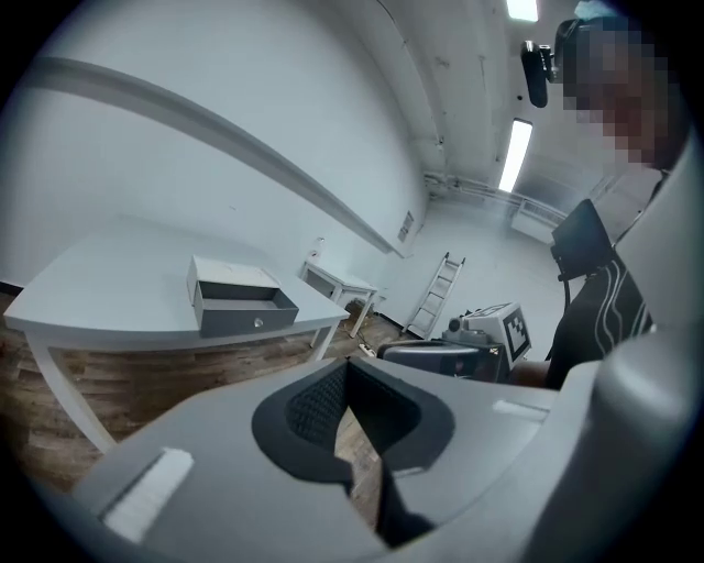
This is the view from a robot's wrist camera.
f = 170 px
Query: Tell me the distance between the point at x=358, y=260 and the point at x=409, y=240. Measure in metres. No need to be exact.
Result: 1.5
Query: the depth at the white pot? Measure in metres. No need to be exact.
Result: white pot not found
Query: I want to know how far the ladder is from the camera. Measure in metres. No need to be exact.
Result: 3.1
